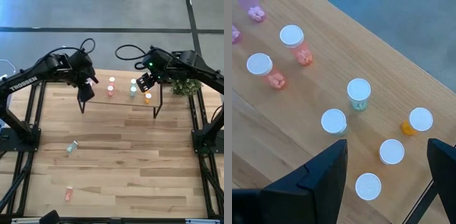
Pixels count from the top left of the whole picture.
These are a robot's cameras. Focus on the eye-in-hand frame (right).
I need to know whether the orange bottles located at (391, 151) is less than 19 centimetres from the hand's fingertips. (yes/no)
yes

